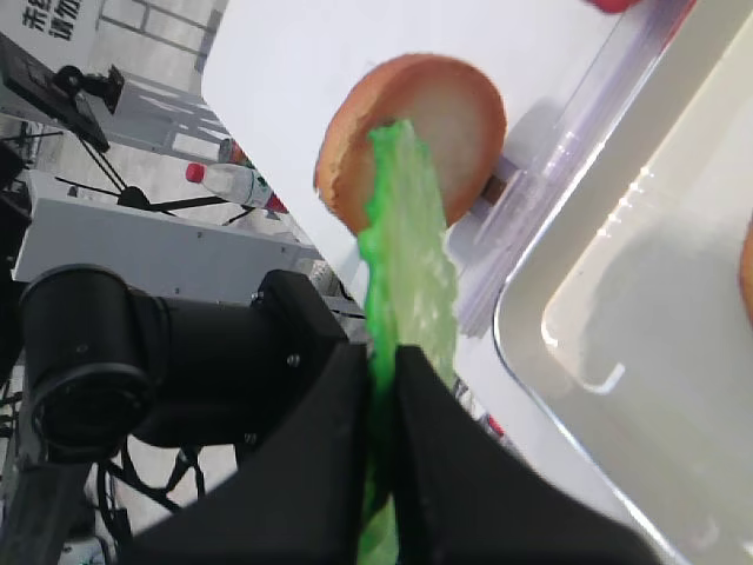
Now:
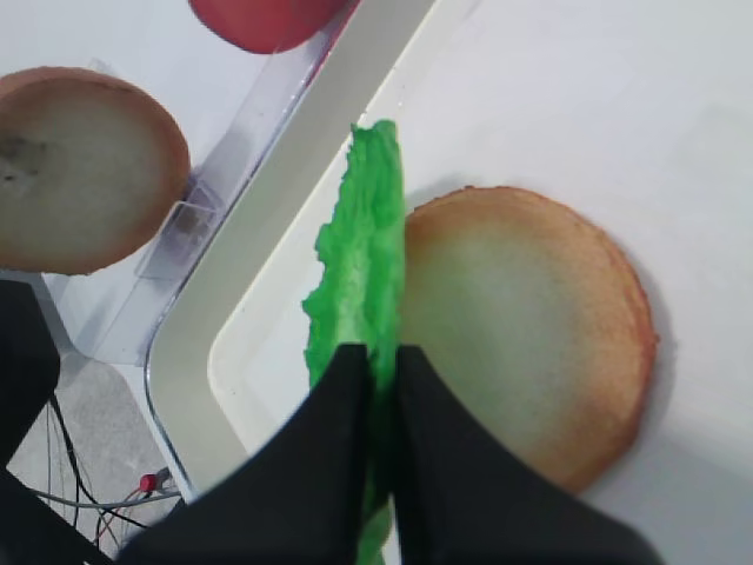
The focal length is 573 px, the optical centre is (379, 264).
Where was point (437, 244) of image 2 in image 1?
out of view
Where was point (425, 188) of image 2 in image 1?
out of view
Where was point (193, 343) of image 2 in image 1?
[529, 303]
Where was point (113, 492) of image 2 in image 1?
hidden
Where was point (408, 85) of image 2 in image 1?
out of view
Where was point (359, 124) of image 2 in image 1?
[711, 73]
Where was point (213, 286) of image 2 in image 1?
[553, 247]
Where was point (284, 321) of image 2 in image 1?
[632, 277]
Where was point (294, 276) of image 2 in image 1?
[641, 231]
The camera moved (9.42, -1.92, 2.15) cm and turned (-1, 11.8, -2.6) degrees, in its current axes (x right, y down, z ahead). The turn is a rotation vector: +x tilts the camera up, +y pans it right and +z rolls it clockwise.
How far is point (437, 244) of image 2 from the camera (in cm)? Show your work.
Same point in image 1: out of view, so can't triangulate
Estimated depth: about 18.2 cm
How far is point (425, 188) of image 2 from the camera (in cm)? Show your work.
Same point in image 1: out of view, so can't triangulate
Estimated depth: about 20.9 cm
